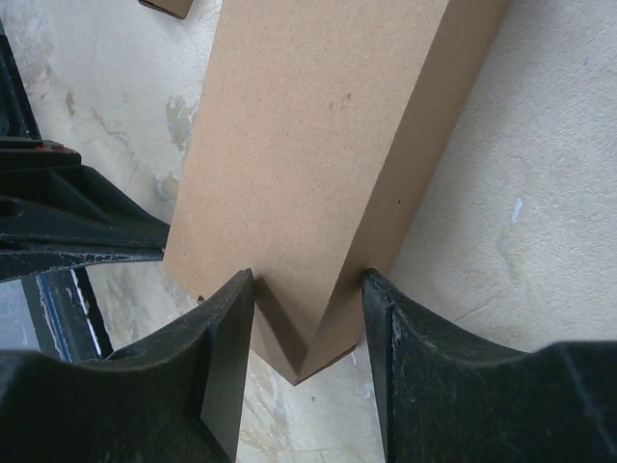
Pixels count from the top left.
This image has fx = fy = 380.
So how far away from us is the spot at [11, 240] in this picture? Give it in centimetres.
about 17.4 cm
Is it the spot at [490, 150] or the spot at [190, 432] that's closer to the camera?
the spot at [190, 432]
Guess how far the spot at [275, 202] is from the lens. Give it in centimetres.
about 14.1 cm
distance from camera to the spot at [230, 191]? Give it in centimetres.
about 15.3 cm
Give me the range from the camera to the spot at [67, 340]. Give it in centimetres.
about 36.6 cm
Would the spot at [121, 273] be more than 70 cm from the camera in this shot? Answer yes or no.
no
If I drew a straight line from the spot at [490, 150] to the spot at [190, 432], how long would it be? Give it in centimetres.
about 13.7 cm
